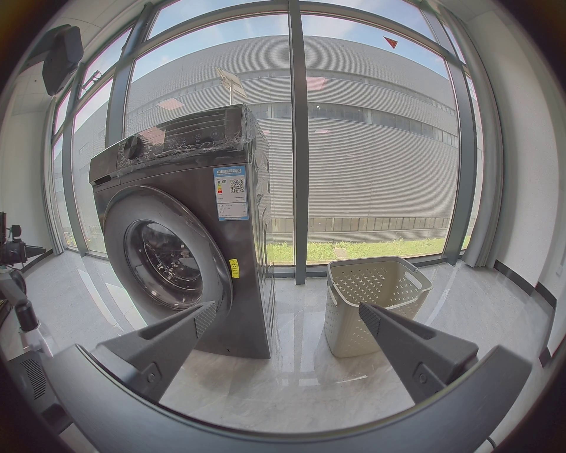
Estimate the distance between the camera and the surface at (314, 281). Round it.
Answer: Approx. 100 cm.
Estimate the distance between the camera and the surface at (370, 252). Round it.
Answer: Approx. 102 cm.
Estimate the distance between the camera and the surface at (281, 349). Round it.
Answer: Approx. 55 cm.
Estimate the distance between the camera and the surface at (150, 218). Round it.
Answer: Approx. 32 cm.
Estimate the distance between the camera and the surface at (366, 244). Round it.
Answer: Approx. 100 cm.
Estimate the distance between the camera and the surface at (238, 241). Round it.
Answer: Approx. 33 cm.
